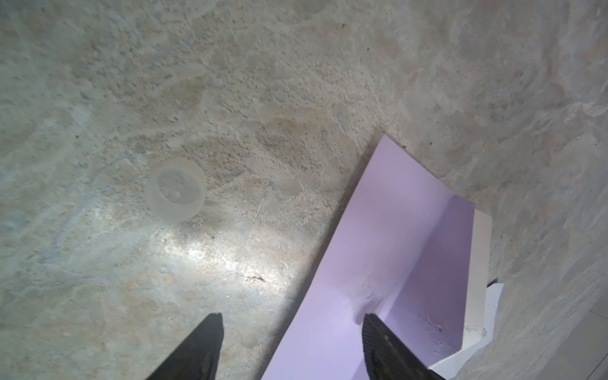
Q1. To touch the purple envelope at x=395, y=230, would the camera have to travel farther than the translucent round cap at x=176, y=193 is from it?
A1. yes

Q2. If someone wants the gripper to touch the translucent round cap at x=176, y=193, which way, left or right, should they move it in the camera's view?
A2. left

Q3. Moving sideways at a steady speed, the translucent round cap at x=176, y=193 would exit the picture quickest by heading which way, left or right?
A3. left

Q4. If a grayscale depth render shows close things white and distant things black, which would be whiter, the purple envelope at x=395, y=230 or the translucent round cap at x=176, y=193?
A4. the translucent round cap

